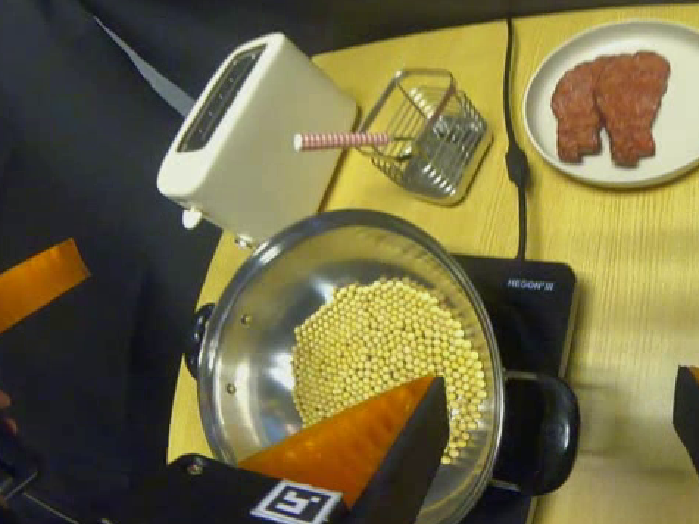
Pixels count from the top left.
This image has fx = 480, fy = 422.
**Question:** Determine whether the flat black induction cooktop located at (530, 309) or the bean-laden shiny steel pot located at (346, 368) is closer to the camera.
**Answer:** The flat black induction cooktop, it seems.

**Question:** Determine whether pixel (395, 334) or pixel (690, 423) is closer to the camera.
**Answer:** Pixel (690, 423), it seems.

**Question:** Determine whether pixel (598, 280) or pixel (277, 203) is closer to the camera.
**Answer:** Pixel (598, 280), it seems.

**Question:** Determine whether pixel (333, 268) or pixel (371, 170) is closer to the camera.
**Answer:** Pixel (333, 268), it seems.

